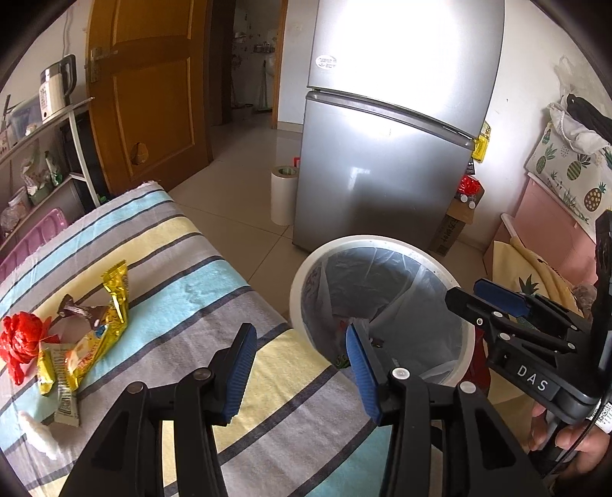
1. Find the depth of the bin at [382, 306]. (Unit: centimeters) Leave out the unit.
40
2. Verify: the surface at [354, 353] has smaller depth from the camera than the surface at [220, 169]. Yes or no?
Yes
3. In this picture, how far from the camera is the surface at [132, 117] (centimeters)? Leave out the unit.
75
4. Which is the far one, the surface at [265, 318] or the surface at [443, 285]?
surface at [443, 285]
5. Is the surface at [259, 175] nearer to the point the photo was taken from than the surface at [145, 427]? Yes or no?
No
